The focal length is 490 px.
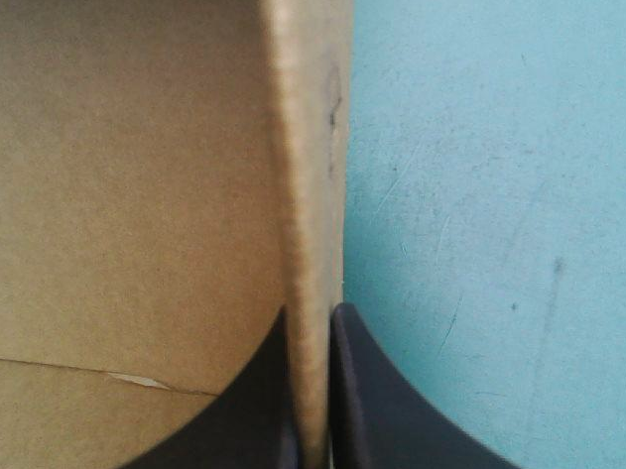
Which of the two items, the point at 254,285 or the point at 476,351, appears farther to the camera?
the point at 476,351

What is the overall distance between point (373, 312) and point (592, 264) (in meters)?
0.14

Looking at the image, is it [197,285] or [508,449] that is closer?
[197,285]

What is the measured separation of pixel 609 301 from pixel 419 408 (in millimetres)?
276

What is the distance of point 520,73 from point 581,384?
20.2cm

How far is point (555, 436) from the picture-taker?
0.29 m

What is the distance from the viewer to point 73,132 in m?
0.19

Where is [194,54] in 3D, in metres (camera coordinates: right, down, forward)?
(-0.042, -0.064, 0.171)

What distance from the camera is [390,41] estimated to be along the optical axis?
0.35 metres

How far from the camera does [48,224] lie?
0.20 meters

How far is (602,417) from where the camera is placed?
291 mm

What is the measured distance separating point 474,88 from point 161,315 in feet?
0.83

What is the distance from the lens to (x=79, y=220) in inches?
7.95

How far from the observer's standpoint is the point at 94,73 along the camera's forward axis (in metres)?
0.18

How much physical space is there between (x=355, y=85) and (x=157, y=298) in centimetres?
21.9

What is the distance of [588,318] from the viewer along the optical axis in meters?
0.30

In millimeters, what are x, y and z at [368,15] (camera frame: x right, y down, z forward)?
(41, -162, 357)

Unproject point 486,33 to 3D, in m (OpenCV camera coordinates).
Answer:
(0.122, -0.141, 0.340)

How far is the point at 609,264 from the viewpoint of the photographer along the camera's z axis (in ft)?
1.00

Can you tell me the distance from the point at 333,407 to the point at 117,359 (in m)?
0.16

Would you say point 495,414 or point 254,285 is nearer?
point 254,285
